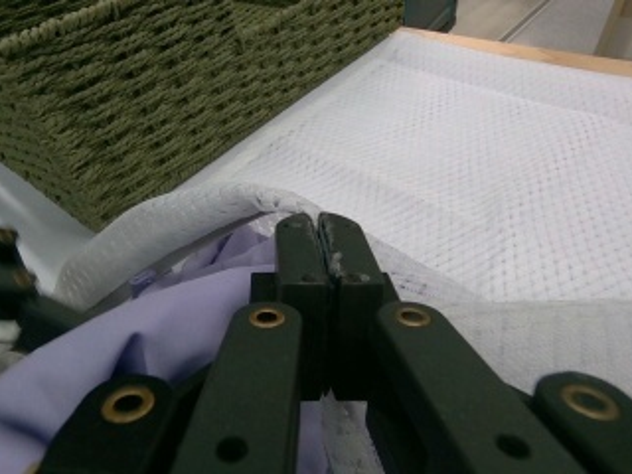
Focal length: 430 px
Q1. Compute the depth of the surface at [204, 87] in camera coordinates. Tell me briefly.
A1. The surface at [204, 87] appears at a camera distance of 28.5 centimetres.

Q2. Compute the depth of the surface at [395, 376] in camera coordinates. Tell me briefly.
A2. The surface at [395, 376] appears at a camera distance of 6.6 centimetres.

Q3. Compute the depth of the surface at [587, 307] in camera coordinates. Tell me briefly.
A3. The surface at [587, 307] appears at a camera distance of 20.2 centimetres.

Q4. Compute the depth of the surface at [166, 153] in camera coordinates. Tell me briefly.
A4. The surface at [166, 153] appears at a camera distance of 27.9 centimetres.

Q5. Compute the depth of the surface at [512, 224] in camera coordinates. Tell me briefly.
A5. The surface at [512, 224] appears at a camera distance of 24.5 centimetres.

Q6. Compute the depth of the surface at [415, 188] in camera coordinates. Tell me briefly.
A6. The surface at [415, 188] appears at a camera distance of 27.2 centimetres.

